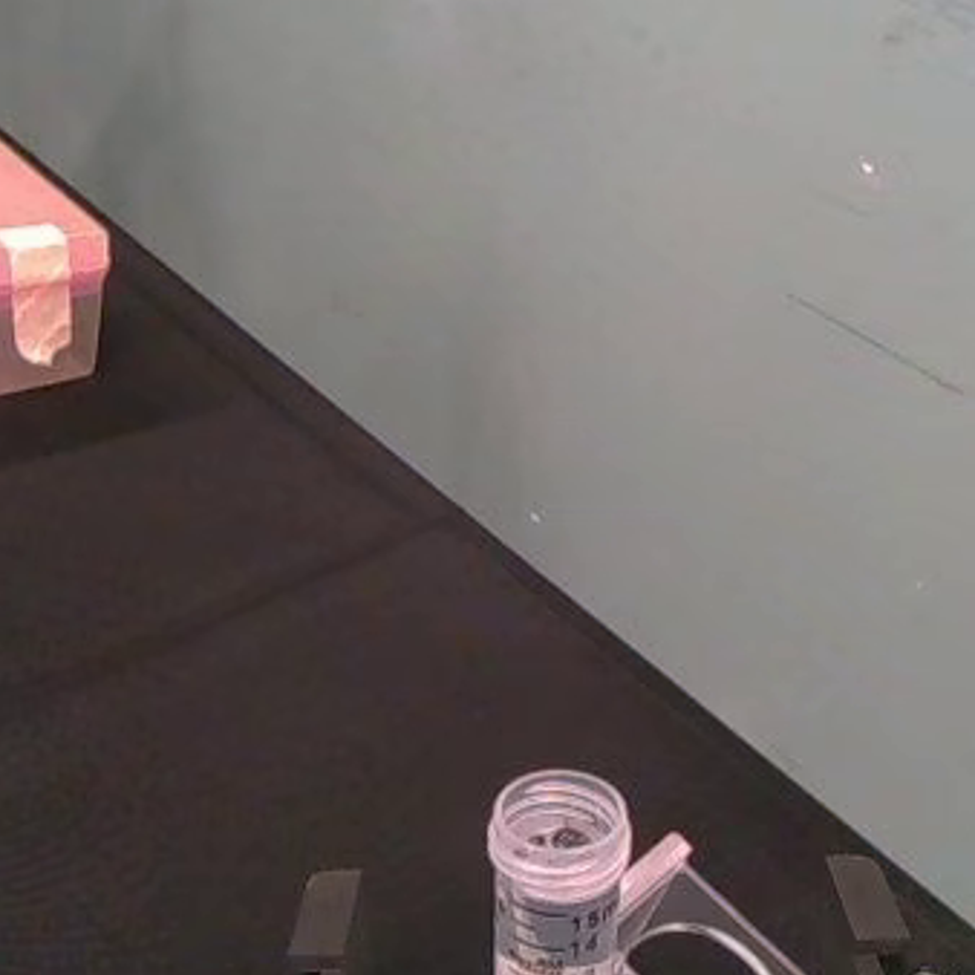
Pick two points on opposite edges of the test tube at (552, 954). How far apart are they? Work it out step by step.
Physical size: about 1.7 cm
Endpoints: (494, 954), (618, 954)
Size in pixels = 618 - 494 = 124 px
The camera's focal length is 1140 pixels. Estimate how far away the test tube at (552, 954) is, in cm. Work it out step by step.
Depth = focal length * physical size / size in pixels = 1140 * 1.7 / 124 = 15.6 cm
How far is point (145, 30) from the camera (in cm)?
103.1
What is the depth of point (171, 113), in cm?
104.5
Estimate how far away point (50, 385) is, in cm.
38.2
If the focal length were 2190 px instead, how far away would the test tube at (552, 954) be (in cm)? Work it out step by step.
Depth = focal length * physical size / size in pixels = 2190 * 1.7 / 124 = 30.0 cm
